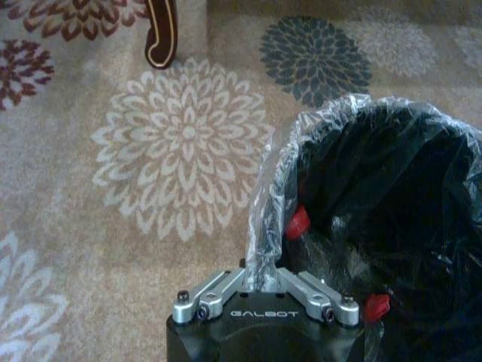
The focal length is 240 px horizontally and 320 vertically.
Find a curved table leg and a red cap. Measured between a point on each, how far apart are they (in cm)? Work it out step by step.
Curved table leg: at (161, 44), depth ≈ 65.5 cm
Red cap: at (298, 225), depth ≈ 26.4 cm
Offset in the image plane ≈ 42.0 cm
Depth offset = 65.5 - 26.4 = 39.1 cm
Distance = √(offset in the image plane² + depth offset²) = √(42.0² + 39.1²) = 57.4 cm
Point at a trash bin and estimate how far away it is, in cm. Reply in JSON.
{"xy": [384, 173], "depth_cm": 23.4}
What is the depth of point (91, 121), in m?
0.601
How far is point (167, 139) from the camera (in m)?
0.602
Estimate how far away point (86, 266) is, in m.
0.459
